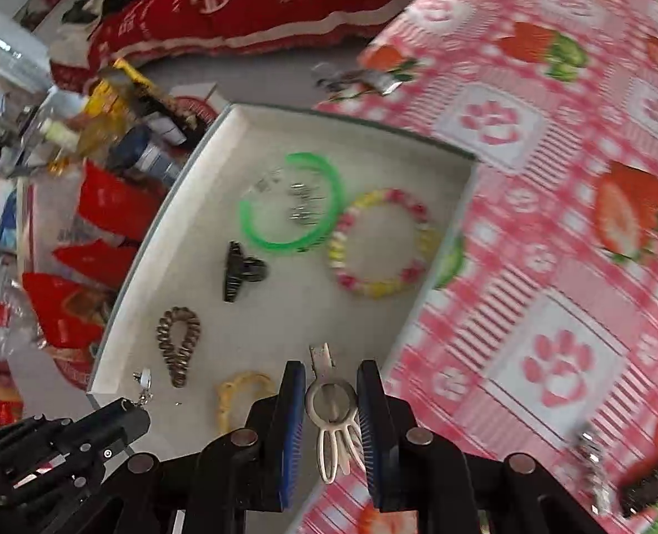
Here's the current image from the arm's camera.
- How far into the scene is the pale hair clip, counting from the camera?
- About 0.124 m.
- Need depth of the strawberry-print tabletop located at (588, 264) from the camera.
- About 0.167 m.
